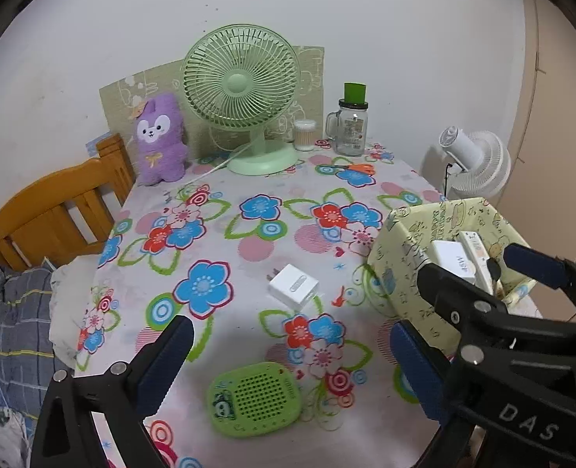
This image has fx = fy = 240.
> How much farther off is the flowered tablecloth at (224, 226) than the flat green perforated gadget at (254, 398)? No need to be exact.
20 centimeters.
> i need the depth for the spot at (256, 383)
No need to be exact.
20 centimeters.
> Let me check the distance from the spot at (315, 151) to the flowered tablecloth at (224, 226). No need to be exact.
34 centimeters.
